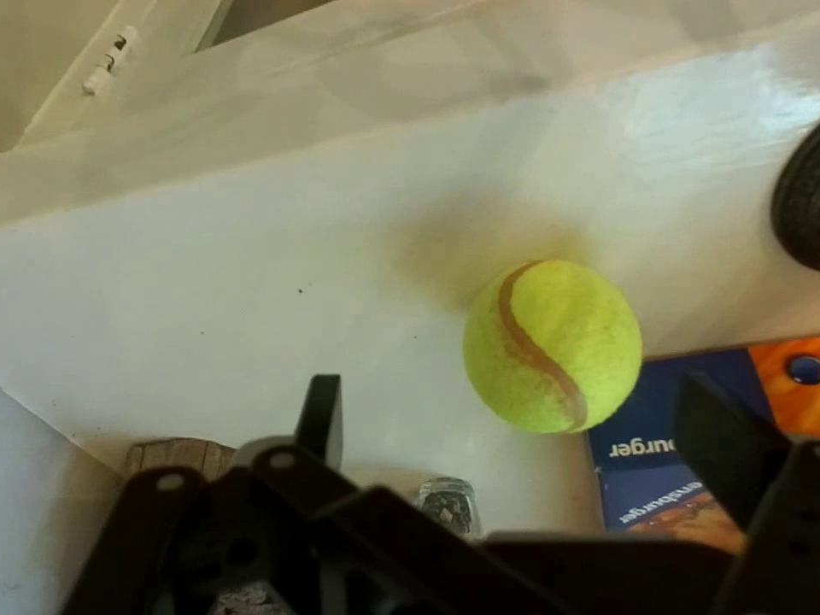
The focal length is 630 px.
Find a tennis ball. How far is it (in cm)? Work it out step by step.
Pixel: (553, 347)
Opposite edges: (462, 346), (642, 346)
Apparent span = 642 - 462 = 180 px
Physical span ≈ 6.0 cm
Depth = focal length * physical span / apparent span = 630 * 6.0 / 180 = 21.0 cm
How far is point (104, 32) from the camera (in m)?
0.422
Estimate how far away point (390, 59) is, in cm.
21.6
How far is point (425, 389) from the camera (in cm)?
30.3
